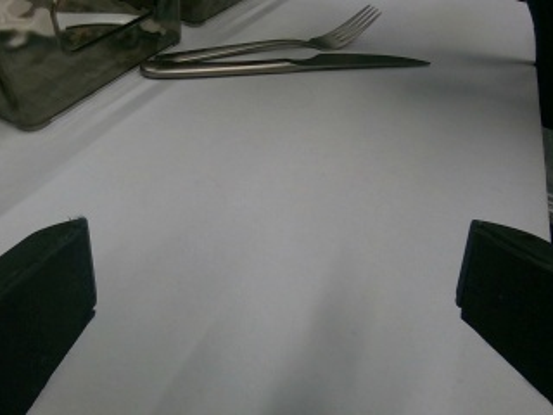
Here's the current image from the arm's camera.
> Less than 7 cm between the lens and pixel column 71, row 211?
no
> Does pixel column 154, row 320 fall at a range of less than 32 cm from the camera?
yes
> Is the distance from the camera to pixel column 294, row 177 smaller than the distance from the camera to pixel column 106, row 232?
no
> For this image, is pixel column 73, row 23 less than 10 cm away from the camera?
no
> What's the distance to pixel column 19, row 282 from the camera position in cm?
About 6.1 cm.
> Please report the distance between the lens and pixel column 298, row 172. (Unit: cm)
Its depth is about 20.9 cm.
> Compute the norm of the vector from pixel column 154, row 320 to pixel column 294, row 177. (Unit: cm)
I get 10.5 cm.
